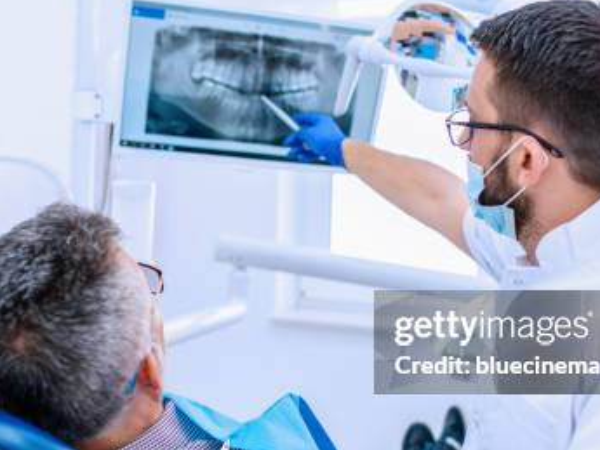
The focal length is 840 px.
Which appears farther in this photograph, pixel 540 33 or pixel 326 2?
pixel 326 2

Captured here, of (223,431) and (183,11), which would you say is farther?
(183,11)

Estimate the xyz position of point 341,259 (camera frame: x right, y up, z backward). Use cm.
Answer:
(9, -7, -173)

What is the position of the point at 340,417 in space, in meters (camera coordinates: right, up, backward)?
(0.11, -0.55, -2.41)

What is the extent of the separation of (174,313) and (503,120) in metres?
1.60

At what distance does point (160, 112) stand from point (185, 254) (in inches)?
32.6

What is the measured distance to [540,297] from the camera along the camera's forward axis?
116 cm

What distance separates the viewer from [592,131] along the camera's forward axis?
40.8 inches

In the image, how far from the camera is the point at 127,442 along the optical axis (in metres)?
0.96

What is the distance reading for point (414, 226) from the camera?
7.87 ft

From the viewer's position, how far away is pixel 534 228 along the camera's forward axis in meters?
1.17

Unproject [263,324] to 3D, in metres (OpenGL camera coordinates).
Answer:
(-0.11, -0.29, -2.46)

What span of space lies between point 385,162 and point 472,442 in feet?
2.21

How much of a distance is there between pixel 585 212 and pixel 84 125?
3.31ft

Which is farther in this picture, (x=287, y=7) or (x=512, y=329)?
(x=287, y=7)

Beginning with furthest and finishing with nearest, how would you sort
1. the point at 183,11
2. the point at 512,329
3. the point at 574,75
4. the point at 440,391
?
the point at 440,391
the point at 183,11
the point at 512,329
the point at 574,75

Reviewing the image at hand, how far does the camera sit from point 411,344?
6.45 ft

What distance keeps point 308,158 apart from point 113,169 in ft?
1.32

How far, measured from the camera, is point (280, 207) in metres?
2.42

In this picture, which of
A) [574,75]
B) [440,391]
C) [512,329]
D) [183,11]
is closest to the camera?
[574,75]

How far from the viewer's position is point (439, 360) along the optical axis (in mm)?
1863

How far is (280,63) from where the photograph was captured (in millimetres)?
1778

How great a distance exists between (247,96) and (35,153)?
0.62 m
